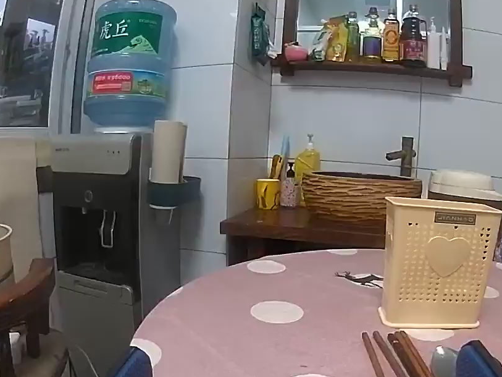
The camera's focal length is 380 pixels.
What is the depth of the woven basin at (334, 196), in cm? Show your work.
Real size ≈ 14.0 cm
Opposite edges: (358, 223), (363, 173)
Size in pixels = √((363 - 358)² + (223 - 173)²) = 50 px
Distance = focal length · real size / size in pixels = 380 · 14.0 / 50 = 106.4 cm
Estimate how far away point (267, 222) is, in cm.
112.0
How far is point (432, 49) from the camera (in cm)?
121.8
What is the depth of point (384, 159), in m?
1.42
